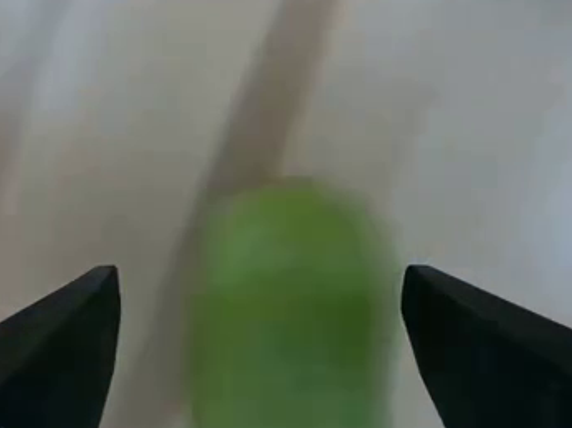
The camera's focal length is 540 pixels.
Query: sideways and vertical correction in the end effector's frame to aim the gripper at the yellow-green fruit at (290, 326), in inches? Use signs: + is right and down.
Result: [0.4, 0.9]
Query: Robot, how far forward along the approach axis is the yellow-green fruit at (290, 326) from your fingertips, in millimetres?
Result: 24
